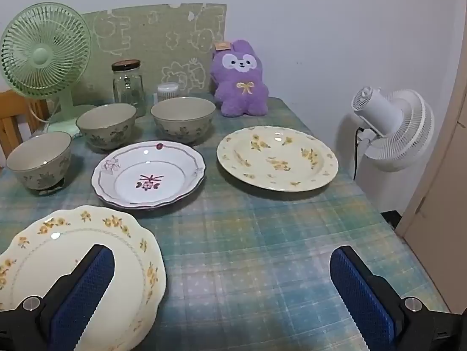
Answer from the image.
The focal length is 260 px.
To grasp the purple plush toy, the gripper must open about 12 centimetres.
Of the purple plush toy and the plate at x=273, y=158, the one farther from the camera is the purple plush toy.
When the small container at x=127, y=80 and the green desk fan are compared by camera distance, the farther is the small container.
